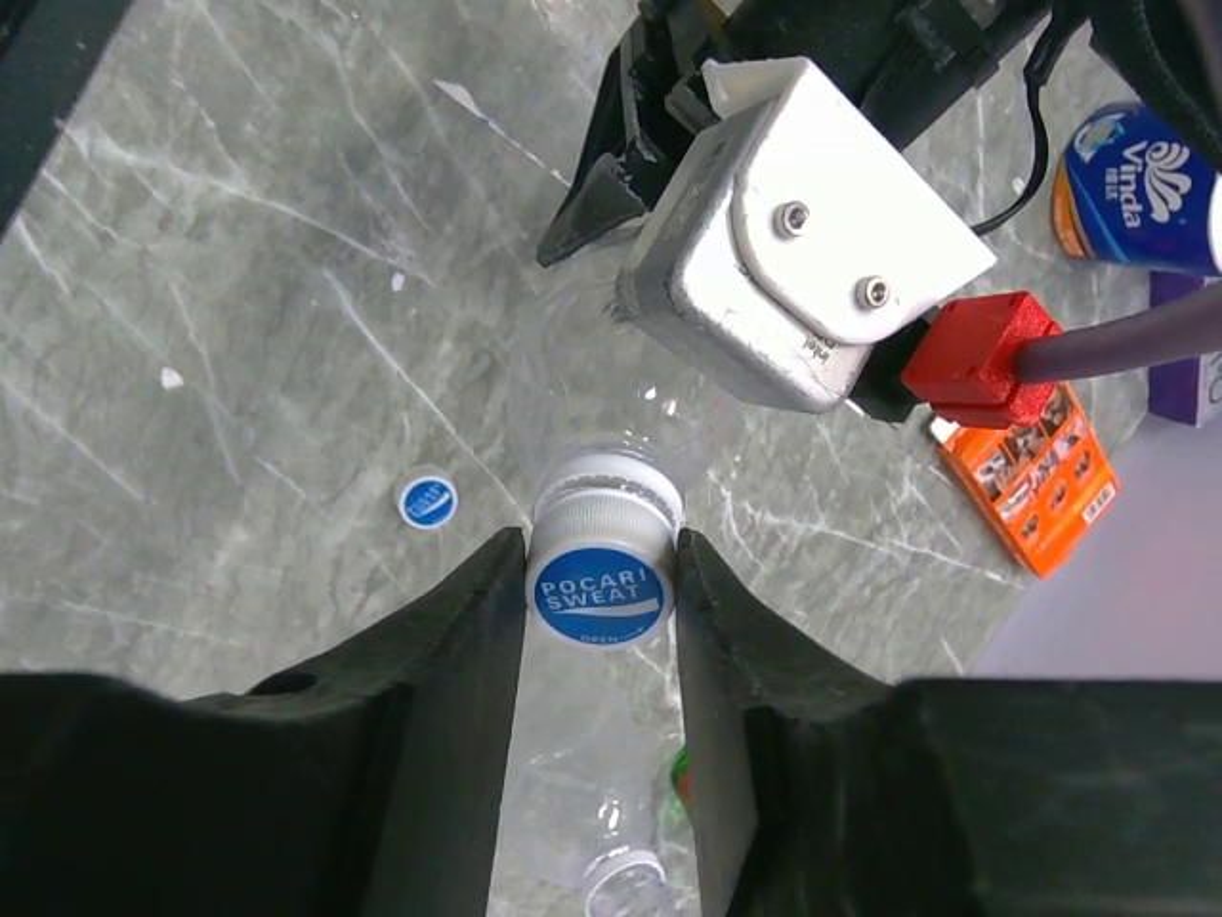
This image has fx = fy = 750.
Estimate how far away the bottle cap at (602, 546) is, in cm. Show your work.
Real size ≈ 3.8 cm
Opposite edges: (594, 646), (611, 454)
Apparent size = sqrt((611 - 594)^2 + (646 - 454)^2) = 193 px
Distance = focal length * real size / apparent size = 750 * 3.8 / 193 = 14.8 cm
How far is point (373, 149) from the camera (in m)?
0.328
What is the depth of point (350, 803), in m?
0.059
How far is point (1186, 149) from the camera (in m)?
0.424
